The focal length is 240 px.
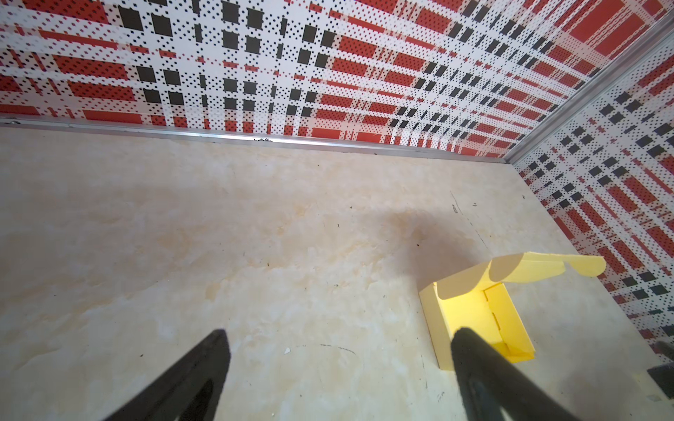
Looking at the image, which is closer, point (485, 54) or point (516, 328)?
point (516, 328)

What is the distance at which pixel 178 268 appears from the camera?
0.934 ft

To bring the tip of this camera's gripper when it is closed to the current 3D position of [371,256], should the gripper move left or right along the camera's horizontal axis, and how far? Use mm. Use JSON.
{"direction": "right", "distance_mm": 52}

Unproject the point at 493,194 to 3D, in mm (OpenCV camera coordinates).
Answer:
(407, -35, 634)

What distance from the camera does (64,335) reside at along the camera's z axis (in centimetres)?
22.3

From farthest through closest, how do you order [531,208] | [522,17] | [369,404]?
[531,208]
[522,17]
[369,404]

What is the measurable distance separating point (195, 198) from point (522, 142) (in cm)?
93.6

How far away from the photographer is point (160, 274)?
275 mm

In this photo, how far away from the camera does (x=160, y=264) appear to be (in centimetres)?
28.1

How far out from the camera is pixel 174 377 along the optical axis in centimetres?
6.8

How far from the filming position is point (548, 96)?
64.8 cm

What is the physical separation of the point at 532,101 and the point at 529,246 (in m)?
0.376

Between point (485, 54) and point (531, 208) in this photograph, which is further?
point (531, 208)

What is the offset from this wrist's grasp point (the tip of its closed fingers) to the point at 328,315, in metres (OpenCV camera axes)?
(-0.016, 0.085, 0.223)

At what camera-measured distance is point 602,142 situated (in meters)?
0.639

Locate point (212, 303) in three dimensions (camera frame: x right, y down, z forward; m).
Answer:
(-0.151, 0.105, 0.279)

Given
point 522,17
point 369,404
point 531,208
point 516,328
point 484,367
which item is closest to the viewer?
point 484,367

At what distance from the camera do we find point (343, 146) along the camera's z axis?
534 millimetres

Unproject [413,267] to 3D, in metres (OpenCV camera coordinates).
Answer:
(0.127, 0.097, 0.411)

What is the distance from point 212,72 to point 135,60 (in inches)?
3.65

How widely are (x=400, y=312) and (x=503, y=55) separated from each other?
1.764ft

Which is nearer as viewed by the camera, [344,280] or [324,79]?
[344,280]

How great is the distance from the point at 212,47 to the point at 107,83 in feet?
0.510

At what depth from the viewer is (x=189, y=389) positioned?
7.2 centimetres

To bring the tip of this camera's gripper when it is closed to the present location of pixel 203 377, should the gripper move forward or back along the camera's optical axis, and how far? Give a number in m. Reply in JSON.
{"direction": "back", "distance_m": 0.017}

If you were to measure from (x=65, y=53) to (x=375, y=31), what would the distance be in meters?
0.422

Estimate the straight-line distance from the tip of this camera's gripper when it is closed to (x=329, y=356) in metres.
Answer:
0.232
